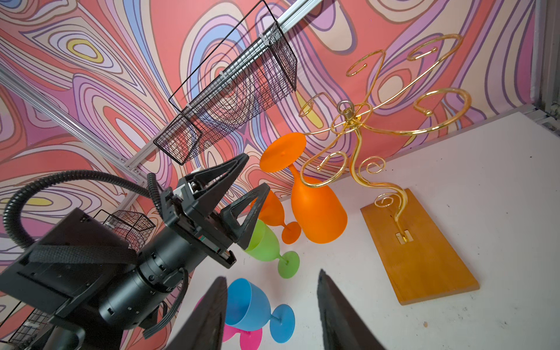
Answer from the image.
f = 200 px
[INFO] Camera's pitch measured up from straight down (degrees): 59
